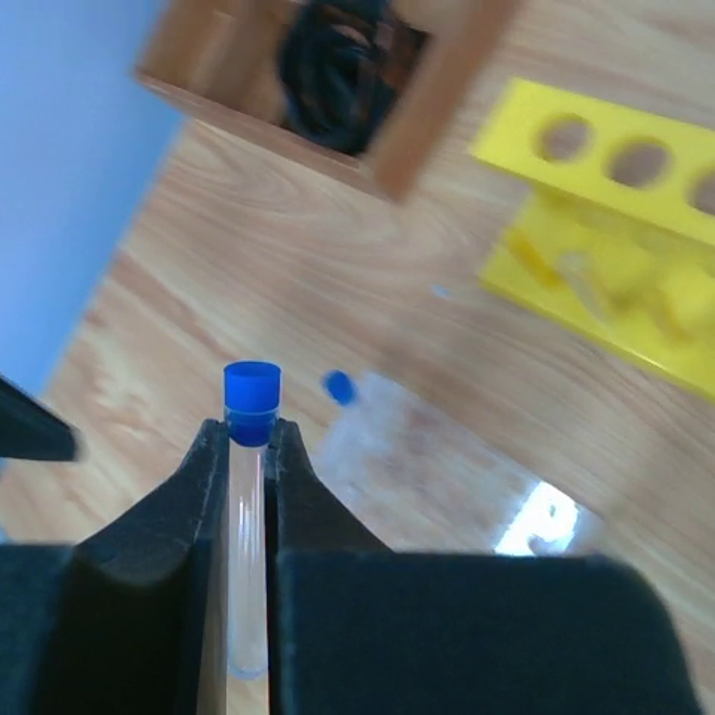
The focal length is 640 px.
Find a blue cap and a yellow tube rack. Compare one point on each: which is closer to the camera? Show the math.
Blue cap: pixel (249, 376), depth: about 13.7 cm
Yellow tube rack: pixel (662, 267), depth: about 29.8 cm
Comparison: 13.7 < 29.8
Closer to the camera: blue cap
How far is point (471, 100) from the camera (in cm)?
38.9
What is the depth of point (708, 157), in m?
0.23
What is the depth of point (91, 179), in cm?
55.5
